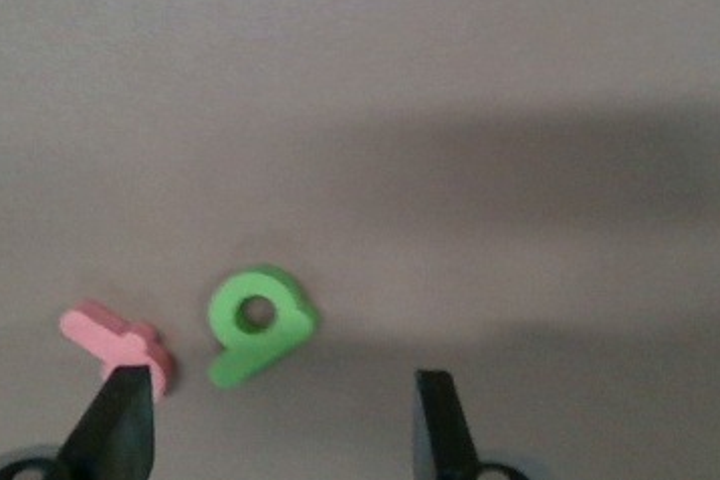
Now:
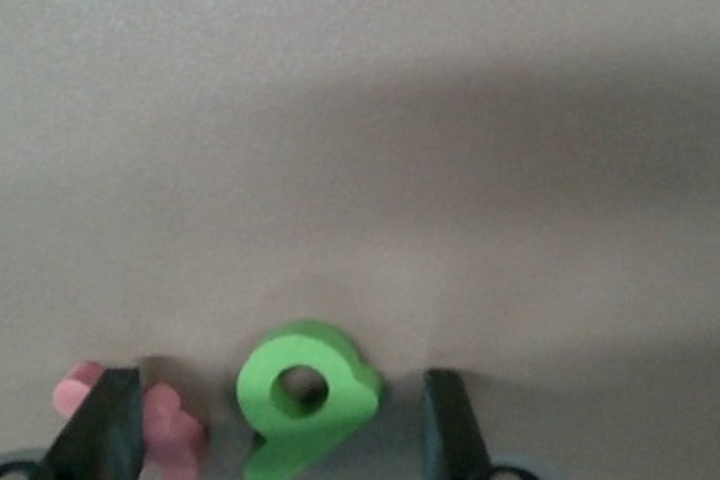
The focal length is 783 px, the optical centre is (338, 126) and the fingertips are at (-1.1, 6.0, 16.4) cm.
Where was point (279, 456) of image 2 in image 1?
[236, 362]
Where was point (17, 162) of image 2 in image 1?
[56, 129]
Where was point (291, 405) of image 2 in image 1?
[248, 325]
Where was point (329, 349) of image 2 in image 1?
[280, 286]
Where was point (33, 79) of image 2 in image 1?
[75, 68]
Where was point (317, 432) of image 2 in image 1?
[266, 346]
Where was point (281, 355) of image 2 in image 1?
[243, 288]
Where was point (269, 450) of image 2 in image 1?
[228, 357]
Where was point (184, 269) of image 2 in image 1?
[176, 219]
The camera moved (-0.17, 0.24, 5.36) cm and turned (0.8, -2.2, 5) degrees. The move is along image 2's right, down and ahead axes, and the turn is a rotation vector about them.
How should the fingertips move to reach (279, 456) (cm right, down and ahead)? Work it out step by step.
In image 1: (236, 362)
Lens distortion: small
With the camera's turn undone = (236, 362) rotated by (-0.8, 2.2, -5) degrees = (287, 380)
Disparity in y = 380 − 456 = -76 px
Pixels from centre = 380 − 126 = 254 px
Depth = (focal length × move down − pixels from centre × move ahead) ÷ disparity = (783 × 0.24 − 254 × 5.36) ÷ (-76) = (187.92 − 1361.44) ÷ (-76) = -1173.52 ÷ (-76) = 15.4 cm
Right of the camera = (x − centre x) × depth ÷ focal length = (279 − 338) × 15.4 ÷ 783 = -1.2 cm
Down from the camera = (y − centre y) × depth ÷ focal length = (456 − 126) × 15.4 ÷ 783 = 6.5 cm
From the fingertips = (right, down, depth) − fingertips = (-1.2, 6.5, 15.4) − (-1.1, 6.0, 16.4) = (-0.1, 0.5, -1.0) cm
Between the fingers? yes
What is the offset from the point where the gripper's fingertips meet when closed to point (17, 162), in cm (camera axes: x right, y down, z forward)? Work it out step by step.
In image 1: (56, 129)
Lens distortion: small
With the camera's turn undone = (56, 129) rotated by (-0.8, 2.2, -5) degrees = (91, 163)
Disparity in x = 91 − 17 = 74 px
Pixels from centre = 91 − 338 = -247 px
Depth = (focal length × move right − pixels from centre × move ahead) ÷ disparity = (783 × (-0.17) − (-247) × 5.36) ÷ 74 = (-133.11 − (-1323.92)) ÷ 74 = 1190.81 ÷ 74 = 16.1 cm
Right of the camera = (x − centre x) × depth ÷ focal length = (17 − 338) × 16.1 ÷ 783 = -6.6 cm
Down from the camera = (y − centre y) × depth ÷ focal length = (162 − 126) × 16.1 ÷ 783 = 0.7 cm
From the fingertips = (right, down, depth) − fingertips = (-6.6, 0.7, 16.1) − (-1.1, 6.0, 16.4) = (-5.5, -5.3, -0.3) cm
Between the fingers? no
